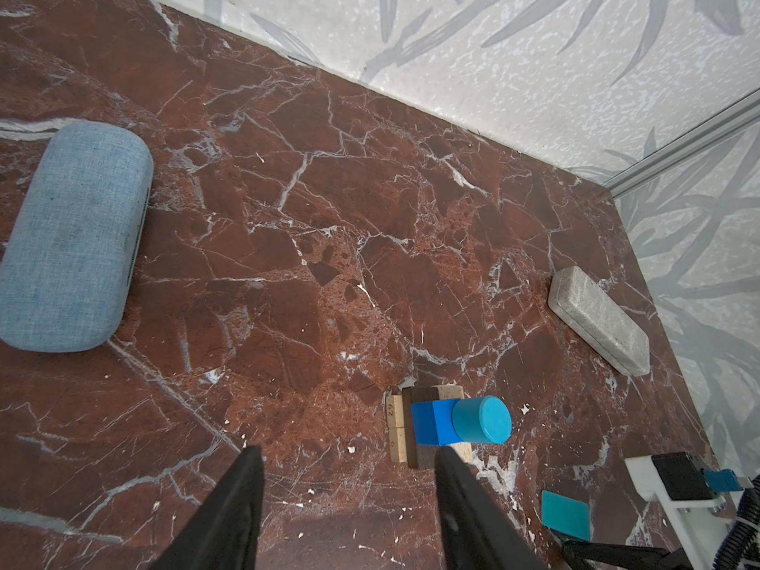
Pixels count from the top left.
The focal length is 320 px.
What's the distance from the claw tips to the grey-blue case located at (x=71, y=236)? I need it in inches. approximately 8.6 inches
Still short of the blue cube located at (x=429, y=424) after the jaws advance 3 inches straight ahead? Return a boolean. true
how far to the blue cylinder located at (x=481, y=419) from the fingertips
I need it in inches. approximately 6.3 inches
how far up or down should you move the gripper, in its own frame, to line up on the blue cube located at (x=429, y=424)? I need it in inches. down 4.5 inches
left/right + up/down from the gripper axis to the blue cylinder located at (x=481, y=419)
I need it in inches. right 3.6 inches, down 3.5 inches
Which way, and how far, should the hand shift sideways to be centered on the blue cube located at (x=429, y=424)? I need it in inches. right 2.4 inches
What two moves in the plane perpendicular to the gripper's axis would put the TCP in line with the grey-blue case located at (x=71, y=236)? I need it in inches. left 6.8 inches, up 0.9 inches
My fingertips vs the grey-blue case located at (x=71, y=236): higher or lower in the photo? lower
